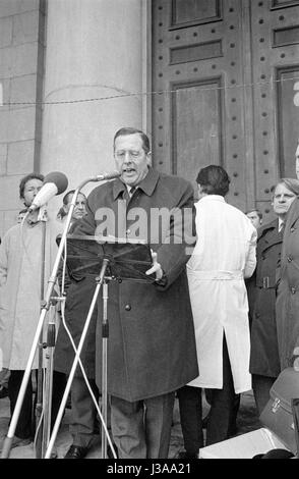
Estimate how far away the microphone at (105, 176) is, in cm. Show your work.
Opposite edges: (94, 179), (120, 174)
Real size across the line of sight: about 12.7 cm
Size in the image = sqrt((120 - 94)^2 + (179 - 174)^2) = 26 px
Focal length: about 490 px
Depth = focal length * real size / size in the image = 490 * 12.7 / 26 = 239.3 cm
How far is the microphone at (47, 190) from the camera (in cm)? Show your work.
Opposite edges: (28, 208), (68, 180)
Real size across the line of sight: about 23.1 cm
Size in the image = sqrt((68 - 28)^2 + (208 - 180)^2) = 49 px
Depth = focal length * real size / size in the image = 490 * 23.1 / 49 = 231.0 cm
